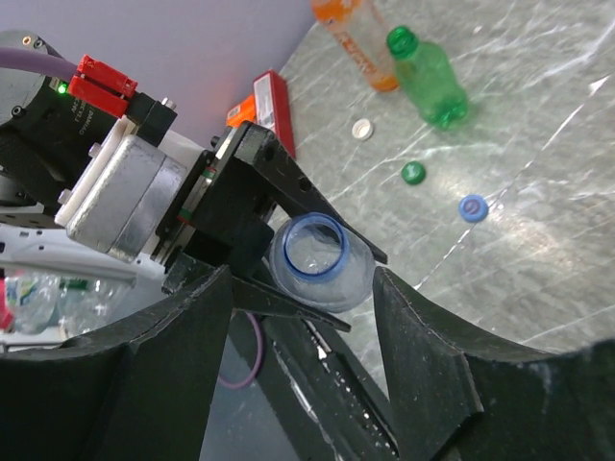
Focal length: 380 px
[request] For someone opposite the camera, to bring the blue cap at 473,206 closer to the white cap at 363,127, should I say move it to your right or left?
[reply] right
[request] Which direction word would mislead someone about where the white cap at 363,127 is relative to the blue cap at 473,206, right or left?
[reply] right
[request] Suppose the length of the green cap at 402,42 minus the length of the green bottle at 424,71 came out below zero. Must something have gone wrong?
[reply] no
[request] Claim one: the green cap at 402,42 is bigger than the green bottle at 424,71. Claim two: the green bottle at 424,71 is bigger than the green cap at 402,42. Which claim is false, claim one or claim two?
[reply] claim one
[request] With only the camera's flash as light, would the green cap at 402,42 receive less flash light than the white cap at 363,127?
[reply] no
